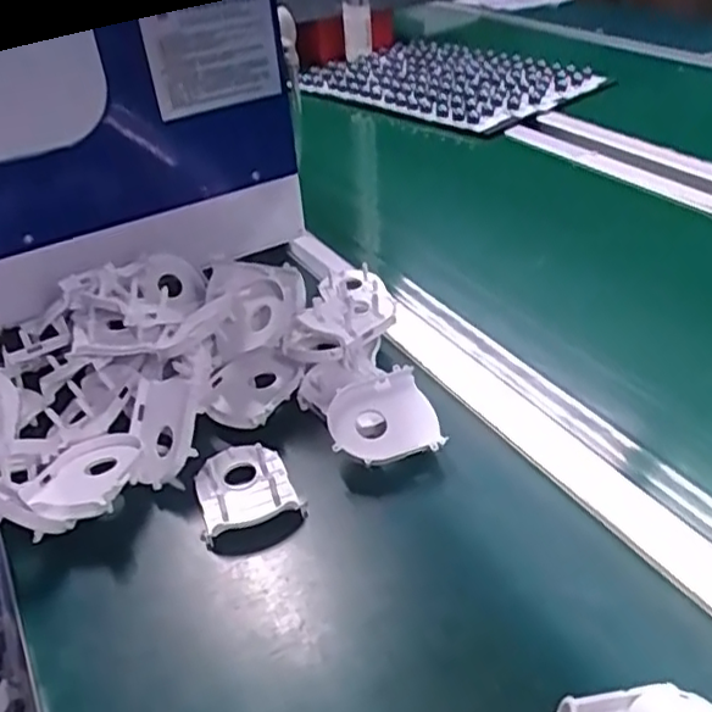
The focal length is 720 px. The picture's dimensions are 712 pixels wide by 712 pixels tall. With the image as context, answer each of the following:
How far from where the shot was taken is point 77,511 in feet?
1.539

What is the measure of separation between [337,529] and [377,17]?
3.516ft

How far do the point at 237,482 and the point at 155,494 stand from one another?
59 millimetres

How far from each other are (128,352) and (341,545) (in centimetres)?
23.0

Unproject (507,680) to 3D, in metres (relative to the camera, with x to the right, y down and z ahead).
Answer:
(0.082, 0.175, 0.387)

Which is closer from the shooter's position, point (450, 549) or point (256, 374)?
point (450, 549)

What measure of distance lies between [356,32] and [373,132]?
6.62 inches

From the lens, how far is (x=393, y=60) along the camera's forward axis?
1.206m

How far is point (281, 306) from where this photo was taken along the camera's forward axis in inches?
22.13

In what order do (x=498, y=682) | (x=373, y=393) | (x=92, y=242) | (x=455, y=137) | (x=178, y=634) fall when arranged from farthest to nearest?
(x=455, y=137) → (x=92, y=242) → (x=373, y=393) → (x=178, y=634) → (x=498, y=682)

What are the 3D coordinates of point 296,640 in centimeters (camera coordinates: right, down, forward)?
(-3.5, 16.7, 42.0)

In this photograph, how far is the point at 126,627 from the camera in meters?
0.435

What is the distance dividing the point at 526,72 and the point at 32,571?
1.015 metres

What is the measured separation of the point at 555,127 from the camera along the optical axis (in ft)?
3.239

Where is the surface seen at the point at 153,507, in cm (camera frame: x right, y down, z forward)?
(-14.5, 10.8, 51.3)

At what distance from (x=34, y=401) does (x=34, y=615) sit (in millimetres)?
188

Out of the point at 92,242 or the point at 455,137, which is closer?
the point at 92,242

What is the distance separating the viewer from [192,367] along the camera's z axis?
0.572 metres

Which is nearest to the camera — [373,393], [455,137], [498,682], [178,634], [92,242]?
[498,682]

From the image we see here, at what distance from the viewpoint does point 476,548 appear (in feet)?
1.496

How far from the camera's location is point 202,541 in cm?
48.2

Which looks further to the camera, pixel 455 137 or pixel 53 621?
pixel 455 137

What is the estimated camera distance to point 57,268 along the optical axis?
641 millimetres
